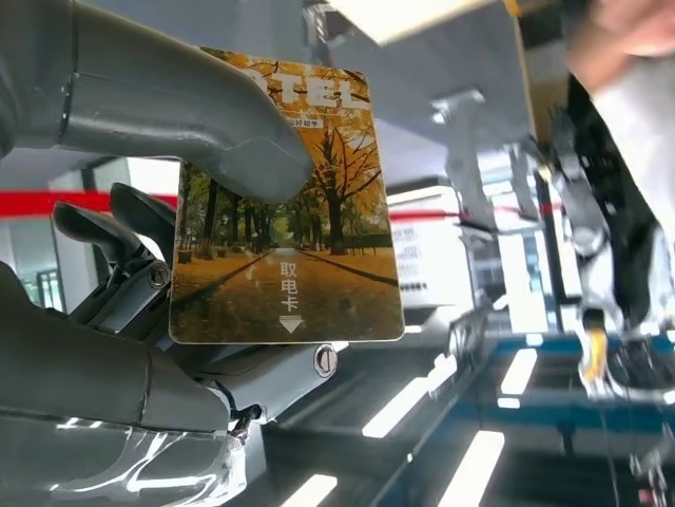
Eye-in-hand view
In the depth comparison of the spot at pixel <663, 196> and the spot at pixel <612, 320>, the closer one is the spot at pixel <663, 196>.
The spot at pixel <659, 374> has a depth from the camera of 6ft.
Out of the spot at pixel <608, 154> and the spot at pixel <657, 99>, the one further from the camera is the spot at pixel <608, 154>.
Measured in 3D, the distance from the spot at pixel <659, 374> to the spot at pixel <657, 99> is 5ft.
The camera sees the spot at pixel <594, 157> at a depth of 6ft.
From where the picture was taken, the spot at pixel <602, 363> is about 6ft away.
